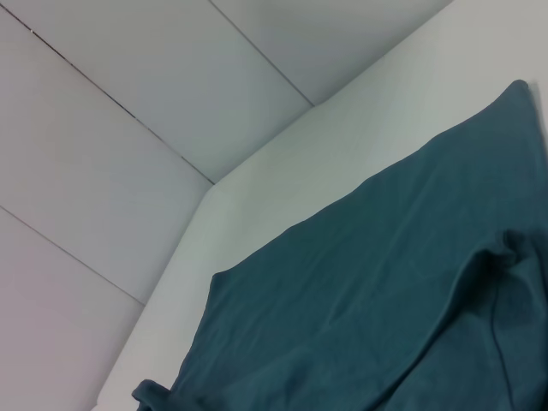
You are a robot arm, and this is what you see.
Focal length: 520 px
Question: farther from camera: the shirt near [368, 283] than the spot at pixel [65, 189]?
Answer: No

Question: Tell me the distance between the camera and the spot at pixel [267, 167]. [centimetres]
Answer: 106

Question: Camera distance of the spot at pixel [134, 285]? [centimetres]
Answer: 108

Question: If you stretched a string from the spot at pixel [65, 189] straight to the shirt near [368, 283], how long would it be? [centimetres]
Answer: 76

